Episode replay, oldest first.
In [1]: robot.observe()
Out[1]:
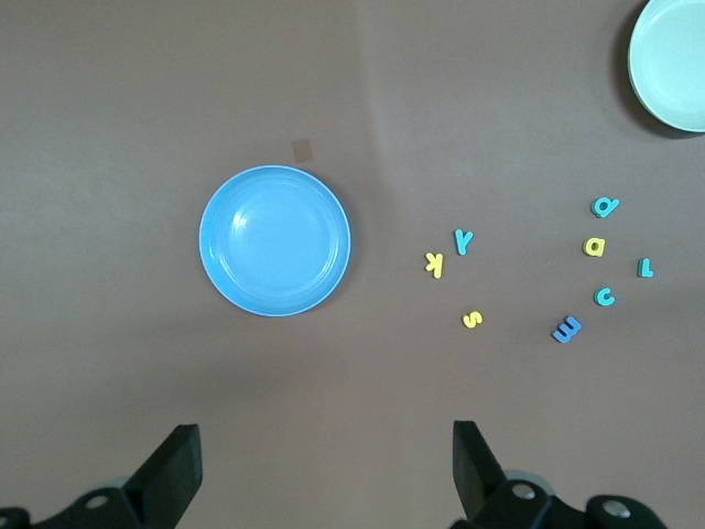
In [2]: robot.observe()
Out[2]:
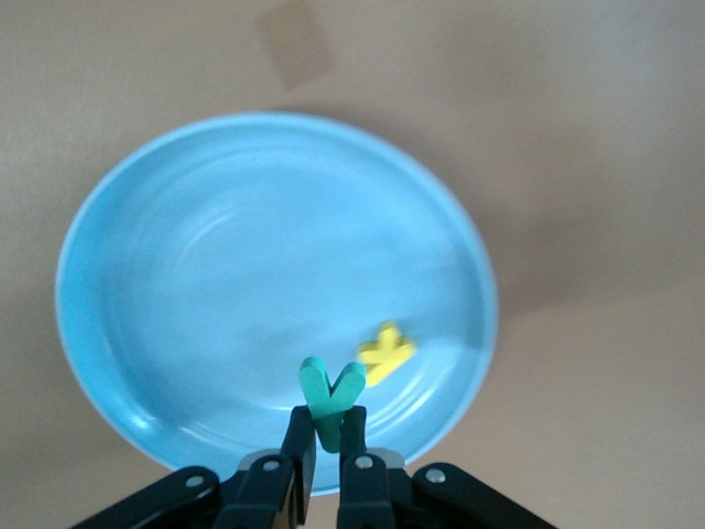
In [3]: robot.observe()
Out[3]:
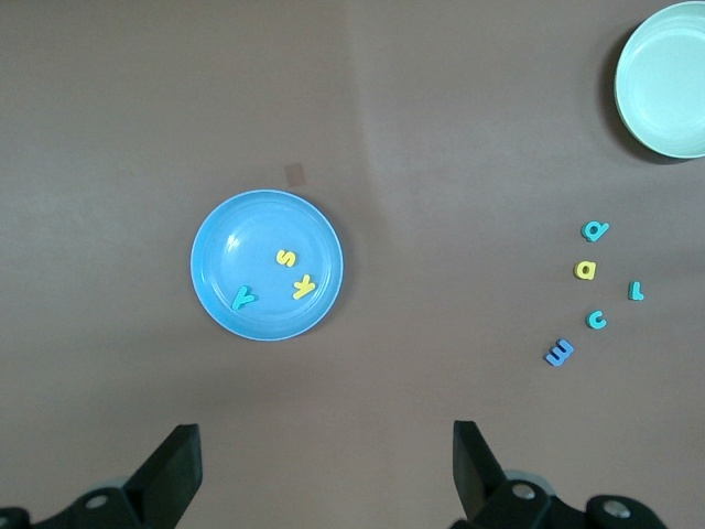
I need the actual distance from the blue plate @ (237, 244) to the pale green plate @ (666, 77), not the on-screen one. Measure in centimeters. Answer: 61.3cm
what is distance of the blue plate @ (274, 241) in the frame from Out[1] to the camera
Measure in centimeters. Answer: 57.6cm
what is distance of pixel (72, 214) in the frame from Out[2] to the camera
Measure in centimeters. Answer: 19.6cm
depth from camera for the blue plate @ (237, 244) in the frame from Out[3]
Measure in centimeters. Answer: 57.0cm
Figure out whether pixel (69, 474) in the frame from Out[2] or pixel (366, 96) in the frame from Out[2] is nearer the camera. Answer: pixel (366, 96) in the frame from Out[2]
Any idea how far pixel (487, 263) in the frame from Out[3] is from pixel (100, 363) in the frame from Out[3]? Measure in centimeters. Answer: 55.0cm
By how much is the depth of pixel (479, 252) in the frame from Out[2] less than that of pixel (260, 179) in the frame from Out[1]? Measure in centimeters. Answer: 37.6cm
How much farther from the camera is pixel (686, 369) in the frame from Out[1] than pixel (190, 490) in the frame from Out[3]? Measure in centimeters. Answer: 46.4cm
